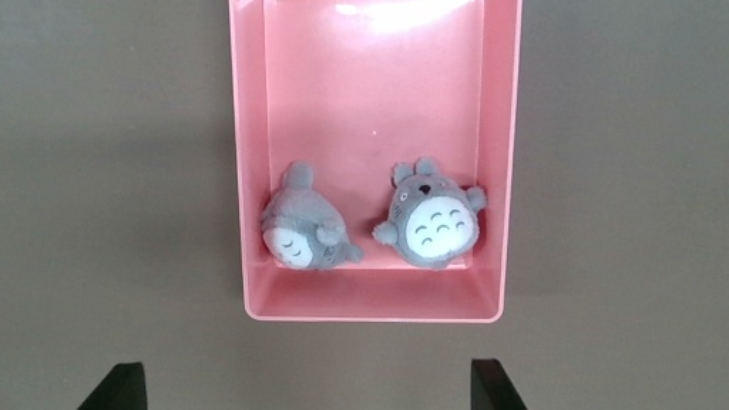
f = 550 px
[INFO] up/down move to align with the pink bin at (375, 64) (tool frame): up 12.0 cm
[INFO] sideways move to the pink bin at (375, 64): right 4.5 cm
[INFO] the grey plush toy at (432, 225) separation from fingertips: 37.0 cm
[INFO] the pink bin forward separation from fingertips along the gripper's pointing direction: 40.9 cm
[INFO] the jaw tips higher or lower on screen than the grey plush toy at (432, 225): lower
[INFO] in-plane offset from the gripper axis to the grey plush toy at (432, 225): right 9.6 cm / down 3.4 cm
